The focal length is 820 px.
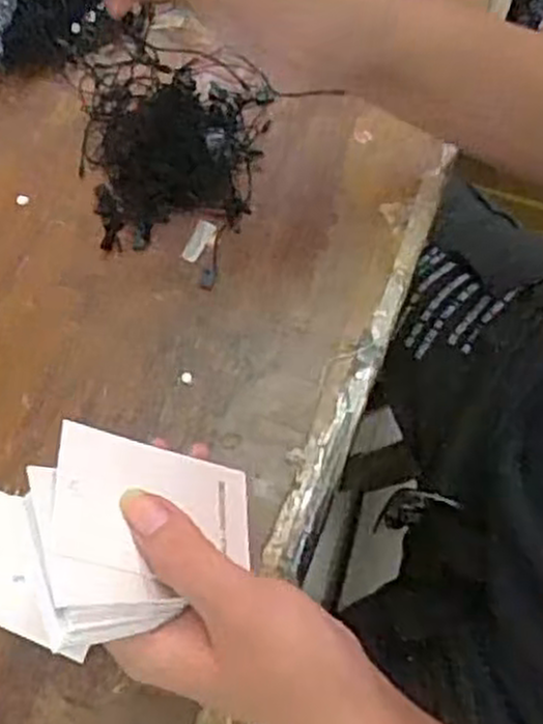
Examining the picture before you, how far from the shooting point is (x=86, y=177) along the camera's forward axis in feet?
1.419

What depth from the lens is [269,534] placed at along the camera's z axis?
1.252 feet

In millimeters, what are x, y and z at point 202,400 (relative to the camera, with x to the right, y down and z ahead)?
(-34, 17, 399)

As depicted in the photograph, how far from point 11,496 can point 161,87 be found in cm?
23.5

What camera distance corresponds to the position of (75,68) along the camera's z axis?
1.471 ft

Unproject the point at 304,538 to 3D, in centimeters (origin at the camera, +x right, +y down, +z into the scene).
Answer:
(1.4, 7.8, 38.2)

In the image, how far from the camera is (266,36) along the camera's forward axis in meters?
0.295

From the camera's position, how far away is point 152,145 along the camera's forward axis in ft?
1.414

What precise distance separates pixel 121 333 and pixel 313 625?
179mm

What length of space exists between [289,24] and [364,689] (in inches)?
9.38

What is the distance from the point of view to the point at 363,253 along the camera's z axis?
43.1cm

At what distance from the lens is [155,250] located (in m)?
0.423

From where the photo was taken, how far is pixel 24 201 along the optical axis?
426mm

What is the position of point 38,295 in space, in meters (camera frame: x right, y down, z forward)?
(-0.120, -0.035, 0.412)

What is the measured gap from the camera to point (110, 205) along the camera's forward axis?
42.8 cm
